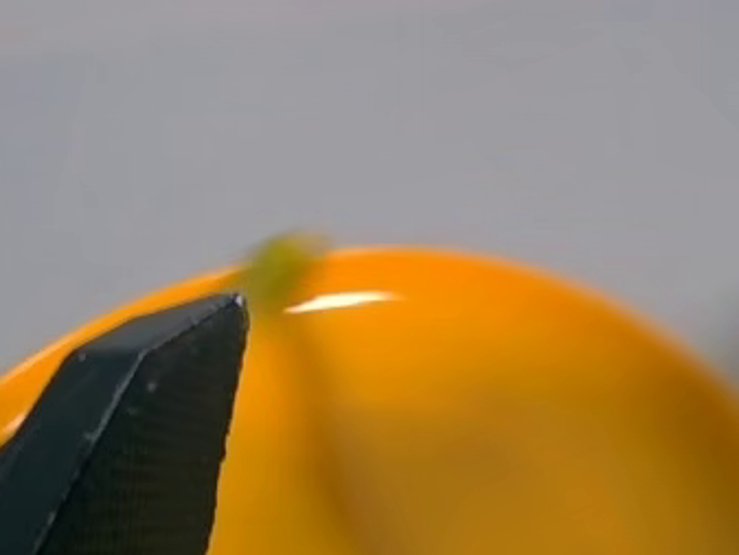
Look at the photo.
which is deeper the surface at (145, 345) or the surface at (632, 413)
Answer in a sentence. Measured from the camera, the farther of the surface at (145, 345) and the surface at (632, 413) is the surface at (632, 413).
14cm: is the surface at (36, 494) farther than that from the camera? no
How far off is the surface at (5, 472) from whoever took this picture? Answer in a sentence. The camera is separated from the surface at (5, 472) by 6.6cm.
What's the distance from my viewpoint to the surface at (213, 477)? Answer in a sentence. The surface at (213, 477) lies at roughly 9.5cm from the camera.
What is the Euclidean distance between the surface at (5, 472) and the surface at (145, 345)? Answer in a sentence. The actual distance between the surface at (5, 472) and the surface at (145, 345) is close to 1.7cm.
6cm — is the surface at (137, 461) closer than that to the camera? no
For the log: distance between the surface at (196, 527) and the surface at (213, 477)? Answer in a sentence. As the crow flies, the surface at (196, 527) to the surface at (213, 477) is 0.8cm.
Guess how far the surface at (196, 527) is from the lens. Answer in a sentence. The distance between the lens and the surface at (196, 527) is 8.8cm.
